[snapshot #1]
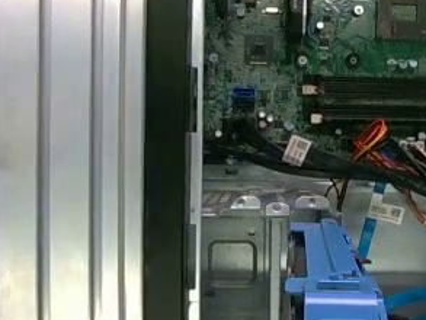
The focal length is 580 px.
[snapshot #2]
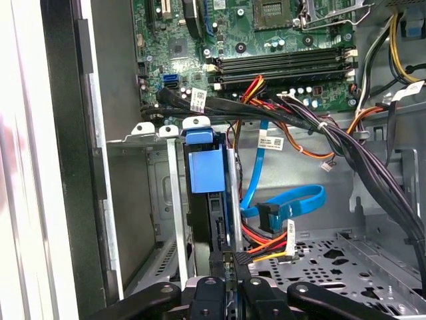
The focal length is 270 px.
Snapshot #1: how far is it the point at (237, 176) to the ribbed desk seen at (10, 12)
21.4 centimeters
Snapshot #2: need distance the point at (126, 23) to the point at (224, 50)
10.9 centimeters
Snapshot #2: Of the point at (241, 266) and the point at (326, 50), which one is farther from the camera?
the point at (326, 50)
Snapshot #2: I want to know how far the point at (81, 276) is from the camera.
15.7 centimeters
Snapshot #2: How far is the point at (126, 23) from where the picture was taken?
27.7 centimeters
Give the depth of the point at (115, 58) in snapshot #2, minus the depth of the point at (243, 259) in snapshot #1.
-21.1 centimeters
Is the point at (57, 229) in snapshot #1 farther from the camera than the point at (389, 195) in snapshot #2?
yes
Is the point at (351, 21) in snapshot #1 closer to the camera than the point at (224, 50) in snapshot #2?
no
